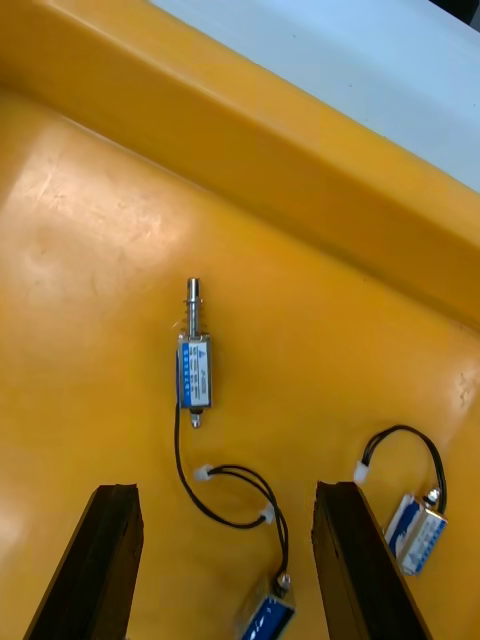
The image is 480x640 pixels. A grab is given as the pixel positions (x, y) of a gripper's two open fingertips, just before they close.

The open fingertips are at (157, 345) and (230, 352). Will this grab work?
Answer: Yes

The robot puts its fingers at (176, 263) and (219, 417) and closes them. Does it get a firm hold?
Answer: No

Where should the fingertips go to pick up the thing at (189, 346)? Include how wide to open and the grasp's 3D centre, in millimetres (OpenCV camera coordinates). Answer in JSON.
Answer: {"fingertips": [[151, 341], [233, 340]], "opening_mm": 35, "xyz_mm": [-16, 13, 169]}

